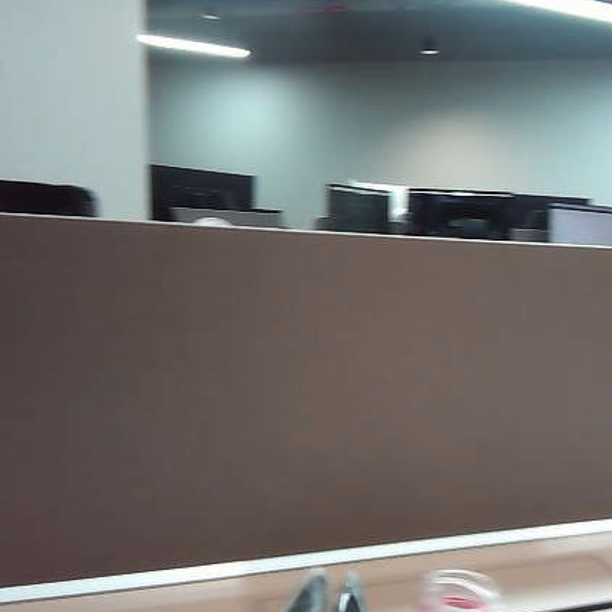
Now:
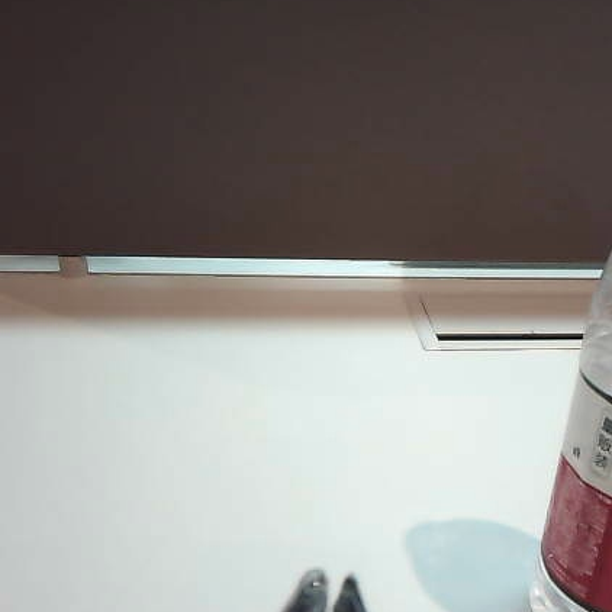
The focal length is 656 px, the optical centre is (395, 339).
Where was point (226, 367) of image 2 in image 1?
out of view
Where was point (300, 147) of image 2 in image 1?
[133, 468]
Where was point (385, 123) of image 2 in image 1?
[217, 440]
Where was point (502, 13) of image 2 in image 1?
[318, 345]
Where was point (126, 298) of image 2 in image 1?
out of view
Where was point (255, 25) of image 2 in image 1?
[87, 369]
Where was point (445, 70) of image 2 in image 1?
[272, 392]
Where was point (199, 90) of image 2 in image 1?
[27, 428]
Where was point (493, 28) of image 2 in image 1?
[312, 357]
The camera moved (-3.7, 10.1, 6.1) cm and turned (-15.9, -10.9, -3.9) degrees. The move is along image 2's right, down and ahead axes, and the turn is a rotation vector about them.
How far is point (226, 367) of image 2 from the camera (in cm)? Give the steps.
In image 1: out of view, so can't triangulate
Depth ~ 48.7 cm
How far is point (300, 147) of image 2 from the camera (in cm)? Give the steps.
In image 1: (133, 468)
Lens distortion: small
Without the rotation = (133, 468) rotated by (15.9, 10.9, 3.9) degrees = (270, 269)
Shift in y = 269 - 147 = 122 px
Pixels from centre = 269 - 339 = -70 px
Depth = (focal length * move down - pixels from centre * move ahead) / shift = (656 * 10.1 - (-70) * 6.1) / 122 = (6625.6 - (-427)) / 122 = 7052.6 / 122 = 57.8 cm
